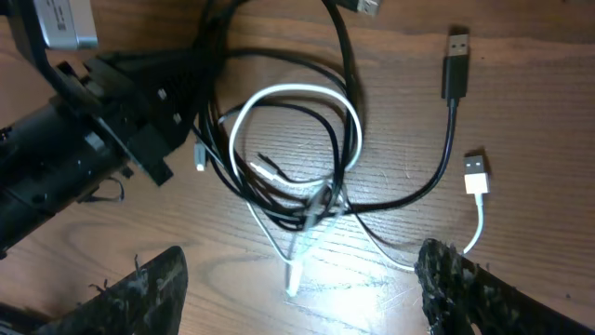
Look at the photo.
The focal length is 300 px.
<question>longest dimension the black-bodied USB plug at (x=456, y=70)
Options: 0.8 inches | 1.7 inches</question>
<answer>1.7 inches</answer>
